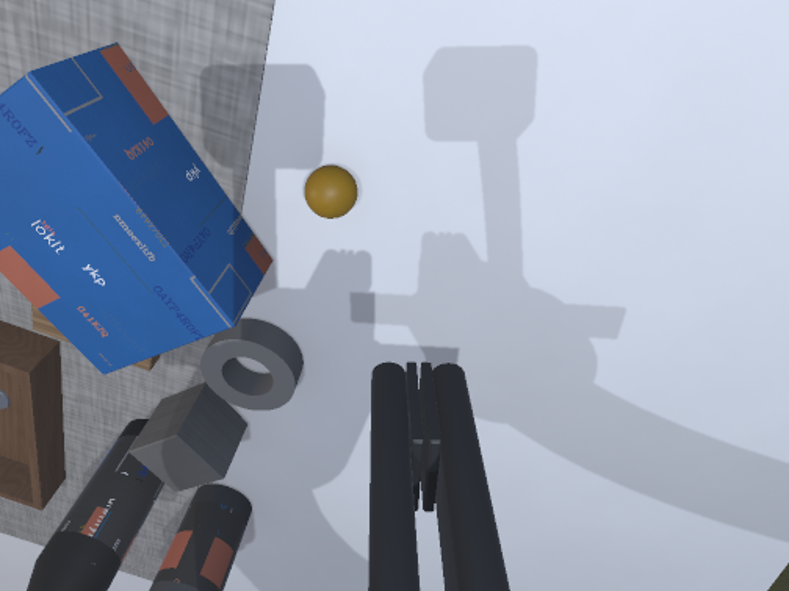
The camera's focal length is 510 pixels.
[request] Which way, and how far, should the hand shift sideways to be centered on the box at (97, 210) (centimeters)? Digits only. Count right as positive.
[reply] -12.3
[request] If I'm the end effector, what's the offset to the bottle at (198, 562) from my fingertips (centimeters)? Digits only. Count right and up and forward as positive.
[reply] [-13.0, -27.8, 11.1]
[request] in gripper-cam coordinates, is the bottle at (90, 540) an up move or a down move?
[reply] down
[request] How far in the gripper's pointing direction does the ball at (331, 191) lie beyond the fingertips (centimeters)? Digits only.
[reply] 12.2
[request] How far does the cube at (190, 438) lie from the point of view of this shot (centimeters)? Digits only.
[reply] 31.3
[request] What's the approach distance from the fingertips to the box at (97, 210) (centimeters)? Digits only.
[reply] 9.9
